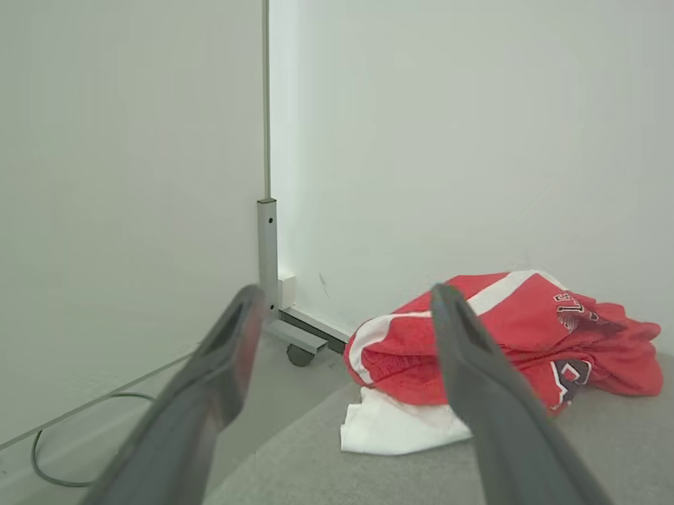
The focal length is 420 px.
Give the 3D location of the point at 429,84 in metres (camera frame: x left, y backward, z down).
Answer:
(-0.161, -0.746, -0.292)

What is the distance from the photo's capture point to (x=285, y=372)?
93.9 cm

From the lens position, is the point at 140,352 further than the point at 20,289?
Yes

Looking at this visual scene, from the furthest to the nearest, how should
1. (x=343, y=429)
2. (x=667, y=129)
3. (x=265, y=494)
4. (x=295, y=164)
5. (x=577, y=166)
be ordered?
1. (x=295, y=164)
2. (x=577, y=166)
3. (x=667, y=129)
4. (x=343, y=429)
5. (x=265, y=494)

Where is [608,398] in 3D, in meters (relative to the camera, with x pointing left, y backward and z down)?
(-0.244, -0.355, 0.131)

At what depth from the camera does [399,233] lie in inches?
32.94

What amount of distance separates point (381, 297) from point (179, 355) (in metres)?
0.432

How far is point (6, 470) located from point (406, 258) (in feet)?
2.567

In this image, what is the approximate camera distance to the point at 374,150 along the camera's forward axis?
33.14 inches

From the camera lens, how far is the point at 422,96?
758 millimetres

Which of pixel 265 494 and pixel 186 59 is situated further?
pixel 186 59

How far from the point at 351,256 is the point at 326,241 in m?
0.075

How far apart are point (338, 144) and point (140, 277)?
0.473 m

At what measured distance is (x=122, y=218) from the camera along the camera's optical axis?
2.250ft

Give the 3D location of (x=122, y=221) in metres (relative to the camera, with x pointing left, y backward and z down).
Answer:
(0.352, -0.687, -0.050)

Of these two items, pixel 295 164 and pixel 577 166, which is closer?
pixel 577 166

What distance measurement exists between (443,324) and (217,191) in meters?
0.781

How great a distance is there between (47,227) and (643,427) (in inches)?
29.54

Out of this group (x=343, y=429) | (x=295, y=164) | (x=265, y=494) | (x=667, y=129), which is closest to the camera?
(x=265, y=494)

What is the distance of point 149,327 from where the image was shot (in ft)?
2.493

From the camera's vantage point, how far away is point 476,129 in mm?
710

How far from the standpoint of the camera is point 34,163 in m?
0.575

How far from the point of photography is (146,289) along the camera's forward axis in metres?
0.741
